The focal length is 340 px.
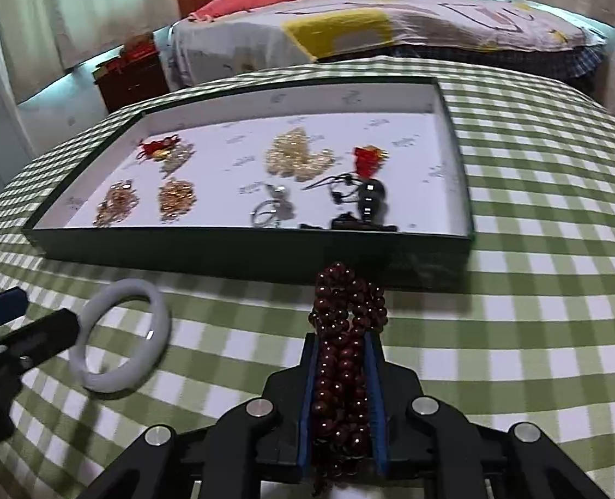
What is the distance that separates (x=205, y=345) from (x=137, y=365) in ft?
0.116

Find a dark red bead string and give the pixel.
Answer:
[350,290]

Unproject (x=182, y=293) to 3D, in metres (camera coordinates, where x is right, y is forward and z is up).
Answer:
(-0.068, 0.171, -0.023)

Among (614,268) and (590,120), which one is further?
(590,120)

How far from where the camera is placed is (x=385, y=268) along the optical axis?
13.9 cm

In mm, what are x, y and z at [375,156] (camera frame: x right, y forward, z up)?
(45, 216, 63)

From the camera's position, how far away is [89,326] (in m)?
0.163

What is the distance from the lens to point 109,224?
237 millimetres

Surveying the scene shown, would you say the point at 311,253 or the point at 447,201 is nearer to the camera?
the point at 311,253

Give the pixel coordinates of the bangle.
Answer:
[106, 383]

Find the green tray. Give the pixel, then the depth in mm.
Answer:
(241, 250), 152 mm

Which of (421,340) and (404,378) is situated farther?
(421,340)

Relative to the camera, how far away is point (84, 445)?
114 mm

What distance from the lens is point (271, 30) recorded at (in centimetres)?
52.5

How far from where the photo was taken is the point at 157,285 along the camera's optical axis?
0.583 feet

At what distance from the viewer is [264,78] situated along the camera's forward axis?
1.569 ft

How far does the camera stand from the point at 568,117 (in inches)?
10.19

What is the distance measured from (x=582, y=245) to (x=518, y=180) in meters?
0.067

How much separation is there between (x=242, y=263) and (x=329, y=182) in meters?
0.088

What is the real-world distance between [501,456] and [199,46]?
1.454m
